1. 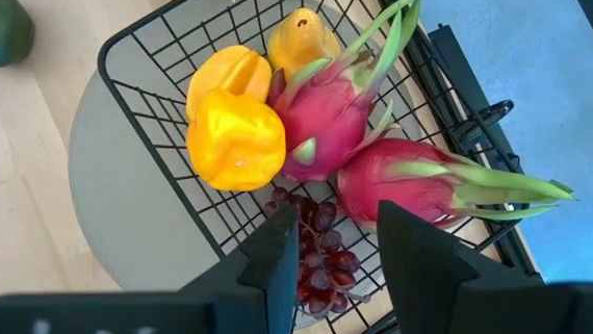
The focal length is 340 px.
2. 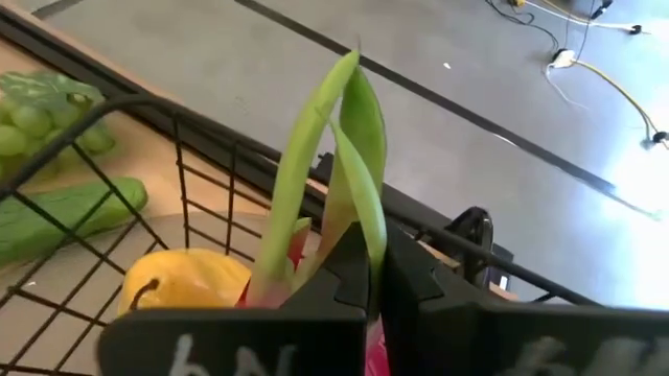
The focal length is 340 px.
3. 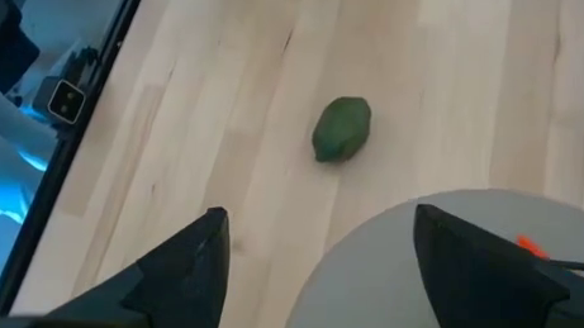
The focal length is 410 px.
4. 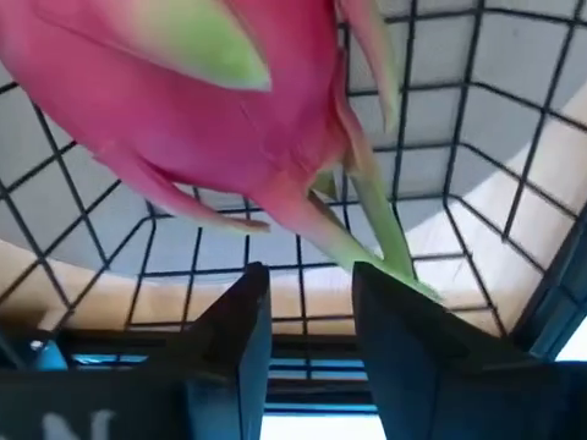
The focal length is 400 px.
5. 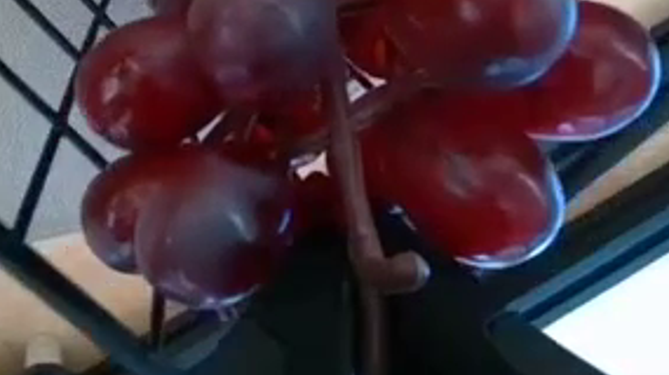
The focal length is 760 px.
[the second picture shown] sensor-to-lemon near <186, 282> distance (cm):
15.0
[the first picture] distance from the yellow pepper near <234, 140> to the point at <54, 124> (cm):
23.3
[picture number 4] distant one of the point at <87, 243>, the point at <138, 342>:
point at <138, 342>
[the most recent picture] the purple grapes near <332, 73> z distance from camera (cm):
9.8
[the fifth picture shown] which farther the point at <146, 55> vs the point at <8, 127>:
point at <8, 127>
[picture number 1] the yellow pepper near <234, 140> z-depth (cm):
24.2
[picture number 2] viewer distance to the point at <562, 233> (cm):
137.9
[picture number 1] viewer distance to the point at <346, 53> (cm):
25.7
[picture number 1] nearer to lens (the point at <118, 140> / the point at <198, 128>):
point at <198, 128>
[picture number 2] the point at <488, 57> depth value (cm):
195.4
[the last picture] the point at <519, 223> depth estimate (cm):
10.0
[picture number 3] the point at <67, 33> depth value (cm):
161.4
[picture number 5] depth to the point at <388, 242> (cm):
9.8
